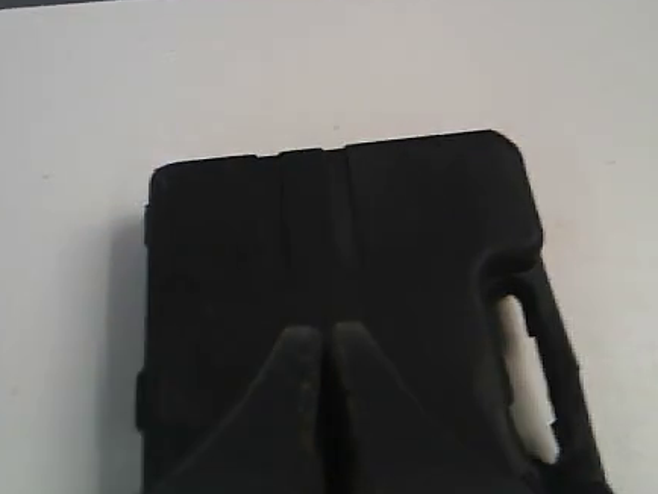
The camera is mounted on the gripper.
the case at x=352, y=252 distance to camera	392 mm
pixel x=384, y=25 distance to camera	543 mm
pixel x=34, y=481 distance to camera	390 mm
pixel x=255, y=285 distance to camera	382 mm
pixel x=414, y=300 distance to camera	380 mm
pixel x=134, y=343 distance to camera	425 mm
